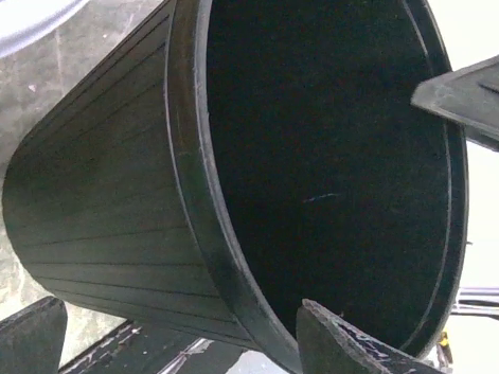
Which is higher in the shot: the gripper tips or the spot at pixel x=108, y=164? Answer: The spot at pixel x=108, y=164
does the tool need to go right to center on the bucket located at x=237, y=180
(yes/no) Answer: Yes
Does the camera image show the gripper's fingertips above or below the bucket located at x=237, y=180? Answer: Below
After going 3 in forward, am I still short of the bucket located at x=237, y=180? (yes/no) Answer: Yes
